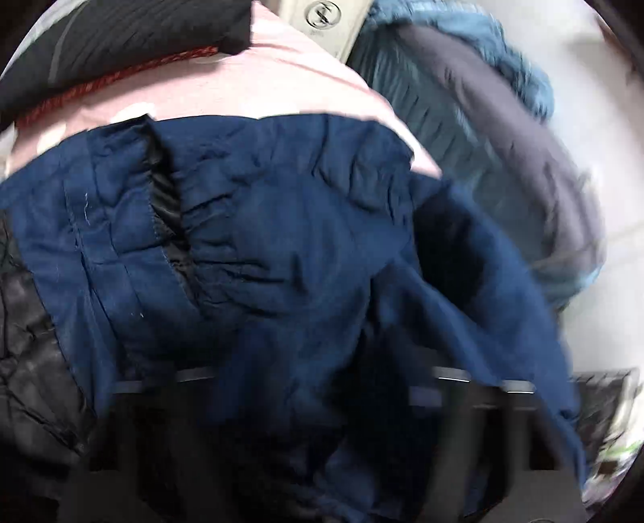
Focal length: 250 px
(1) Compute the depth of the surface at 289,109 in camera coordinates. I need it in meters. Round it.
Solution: 0.30
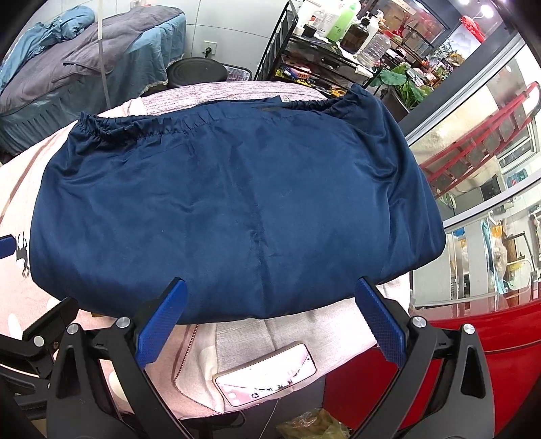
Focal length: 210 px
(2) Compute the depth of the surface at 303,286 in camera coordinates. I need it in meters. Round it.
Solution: 0.19
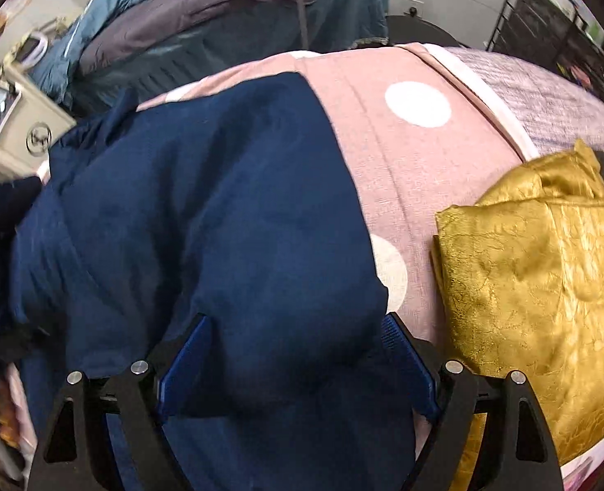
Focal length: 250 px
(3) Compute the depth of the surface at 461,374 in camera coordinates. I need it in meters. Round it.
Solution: 0.07
